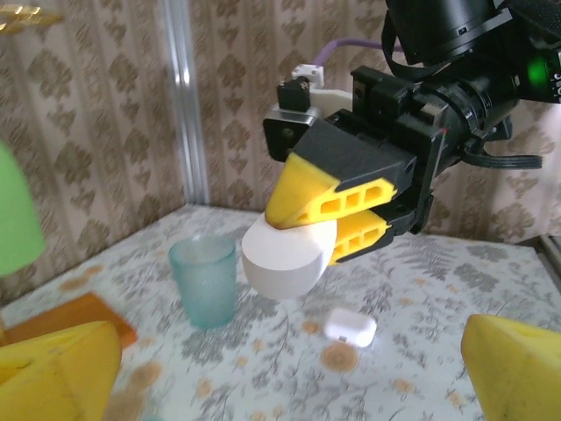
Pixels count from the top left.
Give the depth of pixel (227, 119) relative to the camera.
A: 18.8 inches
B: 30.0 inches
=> B
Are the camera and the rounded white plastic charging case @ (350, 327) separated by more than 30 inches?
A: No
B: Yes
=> A
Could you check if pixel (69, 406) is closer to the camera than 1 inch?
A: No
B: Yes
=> A
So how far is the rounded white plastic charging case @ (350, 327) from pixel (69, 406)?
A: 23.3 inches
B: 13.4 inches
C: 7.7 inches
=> B
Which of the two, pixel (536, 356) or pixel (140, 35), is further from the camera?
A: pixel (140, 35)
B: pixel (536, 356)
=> A
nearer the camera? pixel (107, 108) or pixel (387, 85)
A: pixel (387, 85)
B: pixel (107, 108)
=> A
